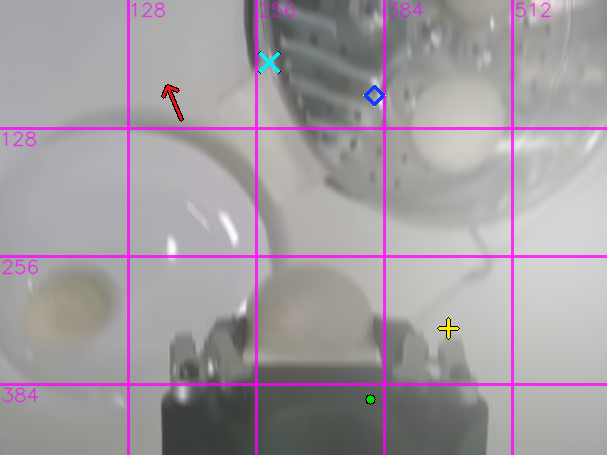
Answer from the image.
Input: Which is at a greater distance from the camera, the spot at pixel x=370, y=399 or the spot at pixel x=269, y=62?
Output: the spot at pixel x=269, y=62
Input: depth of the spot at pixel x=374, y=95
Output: 336 mm
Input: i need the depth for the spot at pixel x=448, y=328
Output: 590 mm
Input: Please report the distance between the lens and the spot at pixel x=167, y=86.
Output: 426 mm
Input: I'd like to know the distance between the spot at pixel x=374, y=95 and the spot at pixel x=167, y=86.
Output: 224 mm
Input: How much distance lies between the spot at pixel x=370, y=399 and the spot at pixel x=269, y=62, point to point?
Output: 201 mm
